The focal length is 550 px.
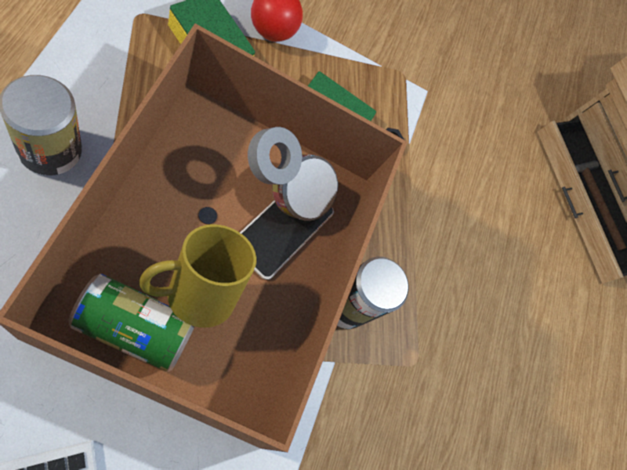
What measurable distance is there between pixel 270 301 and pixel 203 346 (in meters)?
0.102

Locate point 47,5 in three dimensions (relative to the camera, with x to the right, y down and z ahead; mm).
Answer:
(-702, -607, 1453)

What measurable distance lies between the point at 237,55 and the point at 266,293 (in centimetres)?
30.0

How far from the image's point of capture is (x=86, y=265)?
65.0 cm

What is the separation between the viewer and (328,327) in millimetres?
603

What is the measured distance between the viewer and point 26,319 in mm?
579

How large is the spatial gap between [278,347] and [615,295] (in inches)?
56.76

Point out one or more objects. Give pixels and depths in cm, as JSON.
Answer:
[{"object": "mug", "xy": [214, 263], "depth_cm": 64.0}, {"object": "can", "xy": [41, 124], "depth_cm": 57.9}]

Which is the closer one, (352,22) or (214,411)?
(214,411)

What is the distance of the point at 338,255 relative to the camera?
0.740 metres

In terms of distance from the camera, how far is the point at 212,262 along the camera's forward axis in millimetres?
639

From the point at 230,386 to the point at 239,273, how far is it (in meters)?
0.142

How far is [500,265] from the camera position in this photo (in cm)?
163.3

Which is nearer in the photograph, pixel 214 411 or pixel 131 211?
pixel 214 411

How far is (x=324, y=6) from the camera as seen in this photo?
68.72 inches

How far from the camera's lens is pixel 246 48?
0.773 m

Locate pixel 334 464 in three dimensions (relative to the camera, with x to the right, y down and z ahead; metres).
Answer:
(0.049, 0.542, 1.300)

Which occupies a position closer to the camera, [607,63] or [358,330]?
[358,330]
